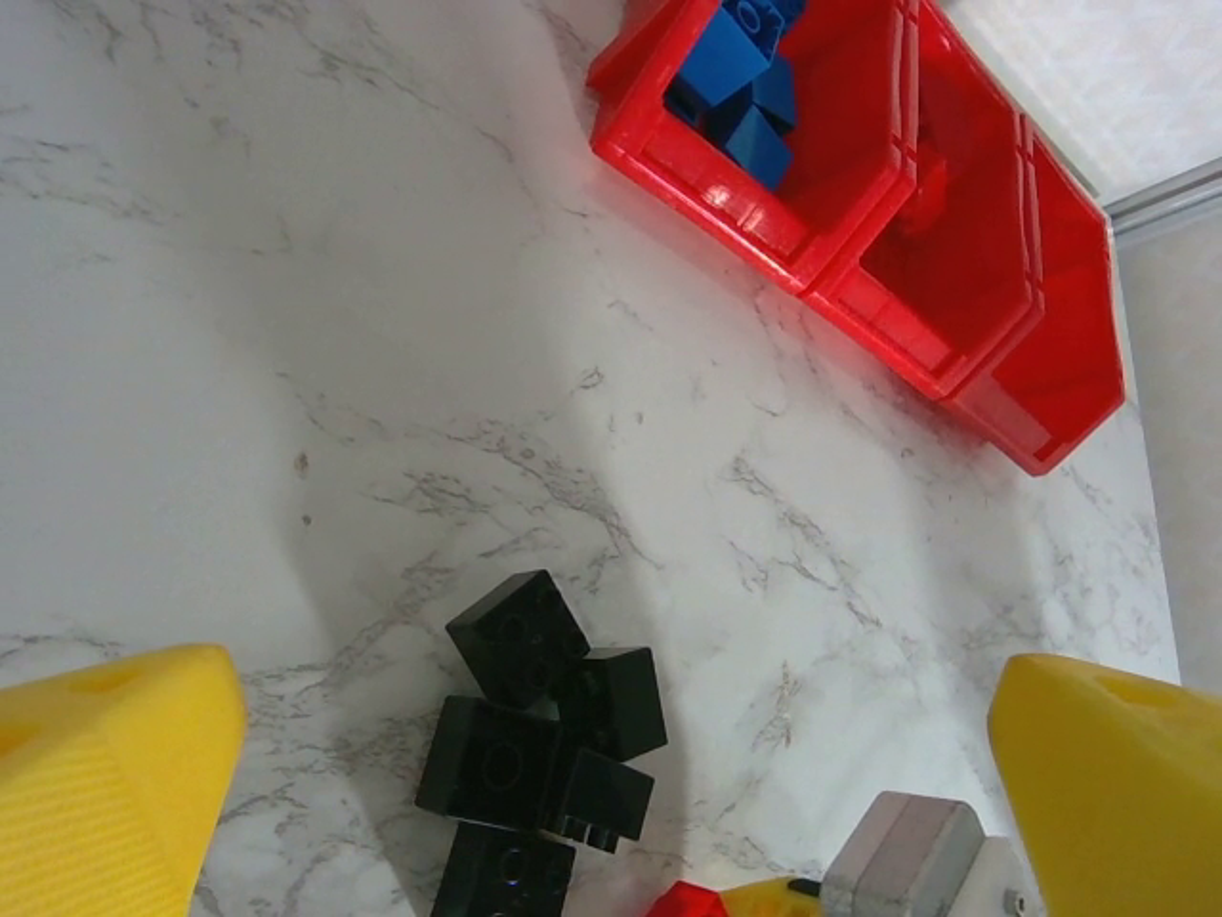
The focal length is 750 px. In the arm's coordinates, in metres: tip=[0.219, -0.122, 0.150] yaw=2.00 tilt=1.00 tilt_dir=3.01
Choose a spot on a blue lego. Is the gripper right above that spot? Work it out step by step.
Blue lego: pixel (736, 48)
Going straight down, the gripper lands at: (282, 673)
Gap right in the picture: about 0.122 m
Gap up in the picture: about 0.237 m
Picture right, in the arm's axes = (cos(yaw), sin(yaw)) = (cos(2.00), sin(2.00)) = (-0.416, 0.909)
Picture up, in the arm's axes = (-sin(yaw), cos(yaw)) = (-0.909, -0.416)
Move = gap right * picture right + gap up * picture up = 0.122 * (-0.416, 0.909) + 0.237 * (-0.909, -0.416) = (-0.266, 0.012) m
Goal = tip + move = (0.219, -0.122) + (-0.266, 0.012) = (-0.047, -0.110) m
Length of the move = sqrt((-0.266)^2 + 0.012^2) = 0.266 m
Lined up (within 0.02 m)? 0.266 >= 0.02, so no
